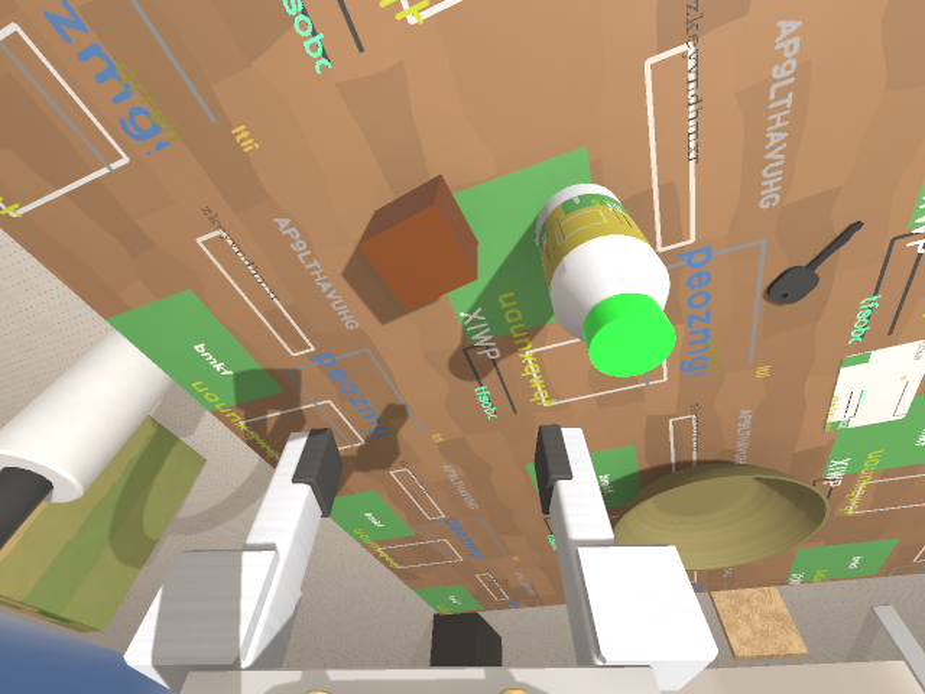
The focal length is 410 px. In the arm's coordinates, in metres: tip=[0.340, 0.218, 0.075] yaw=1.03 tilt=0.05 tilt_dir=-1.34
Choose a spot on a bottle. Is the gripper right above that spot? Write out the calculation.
Bottle: pixel (604, 281)
Going straight down, the gripper lands at: (453, 280)
Offset right in the picture ≈ 0.060 m
Offset up in the picture ≈ 0.024 m
Picture right, in the arm's axes = (cos(yaw), sin(yaw)) = (cos(1.03), sin(1.03)) = (0.515, 0.857)
Picture up, in the arm's axes = (-sin(yaw), cos(yaw)) = (-0.857, 0.515)
Move = offset right * picture right + offset up * picture up = 0.060 * (0.515, 0.857) + 0.024 * (-0.857, 0.515) = (0.010, 0.064) m
Target = tip + move = (0.340, 0.218) + (0.010, 0.064) = (0.350, 0.282) m
Length of the move = sqrt(0.010^2 + 0.064^2) = 0.065 m
Lined up (within 0.02 m)? 0.065 >= 0.02, so no
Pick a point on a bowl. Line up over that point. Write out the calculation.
Bowl: pixel (724, 515)
Going straight down, the gripper lands at: (453, 280)
Offset right in the picture ≈ 0.261 m
Offset up in the picture ≈ -0.296 m
Picture right, in the arm's axes = (cos(yaw), sin(yaw)) = (cos(1.03), sin(1.03)) = (0.515, 0.857)
Picture up, in the arm's axes = (-sin(yaw), cos(yaw)) = (-0.857, 0.515)
Move = offset right * picture right + offset up * picture up = 0.261 * (0.515, 0.857) + (-0.296) * (-0.857, 0.515) = (0.388, 0.071) m
Target = tip + move = (0.340, 0.218) + (0.388, 0.071) = (0.728, 0.289) m
Length of the move = sqrt(0.388^2 + 0.071^2) = 0.394 m
Lined up to begin with (within 0.02 m)? 0.394 >= 0.02, so no
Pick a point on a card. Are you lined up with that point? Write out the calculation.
Card: pixel (876, 386)
Going straight down, the gripper lands at: (453, 280)
Offset right in the picture ≈ 0.302 m
Offset up in the picture ≈ -0.115 m
Picture right, in the arm's axes = (cos(yaw), sin(yaw)) = (cos(1.03), sin(1.03)) = (0.515, 0.857)
Picture up, in the arm's axes = (-sin(yaw), cos(yaw)) = (-0.857, 0.515)
Move = offset right * picture right + offset up * picture up = 0.302 * (0.515, 0.857) + (-0.115) * (-0.857, 0.515) = (0.254, 0.200) m
Target = tip + move = (0.340, 0.218) + (0.254, 0.200) = (0.594, 0.418) m
Length of the move = sqrt(0.254^2 + 0.200^2) = 0.323 m
Lined up (within 0.02 m)? 0.323 >= 0.02, so no
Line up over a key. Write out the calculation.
Key: pixel (807, 276)
Going straight down, the gripper lands at: (453, 280)
Offset right in the picture ≈ 0.206 m
Offset up in the picture ≈ -0.022 m
Picture right, in the arm's axes = (cos(yaw), sin(yaw)) = (cos(1.03), sin(1.03)) = (0.515, 0.857)
Picture up, in the arm's axes = (-sin(yaw), cos(yaw)) = (-0.857, 0.515)
Move = offset right * picture right + offset up * picture up = 0.206 * (0.515, 0.857) + (-0.022) * (-0.857, 0.515) = (0.125, 0.165) m
Target = tip + move = (0.340, 0.218) + (0.125, 0.165) = (0.465, 0.383) m
Length of the move = sqrt(0.125^2 + 0.165^2) = 0.207 m
Lined up to begin with (within 0.02 m)? 0.207 >= 0.02, so no
